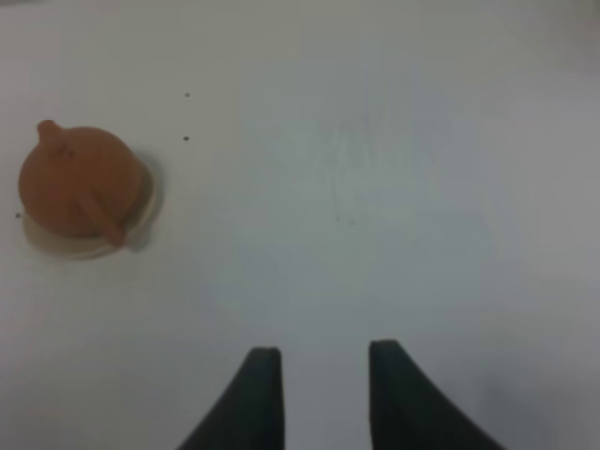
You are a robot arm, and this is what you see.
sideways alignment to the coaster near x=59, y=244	left: 18.5cm
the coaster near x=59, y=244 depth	45.7cm
